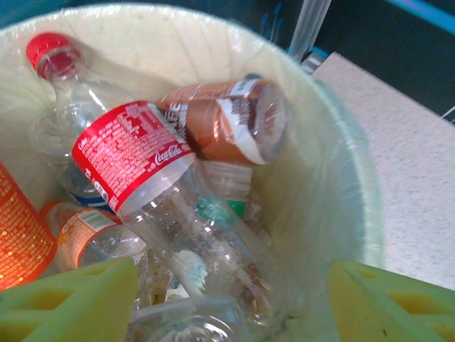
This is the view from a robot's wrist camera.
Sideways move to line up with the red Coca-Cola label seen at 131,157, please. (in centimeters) It comes to 5.6 cm to the left.
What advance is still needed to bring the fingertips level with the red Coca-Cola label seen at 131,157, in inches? 2.8 in in the pointing direction.
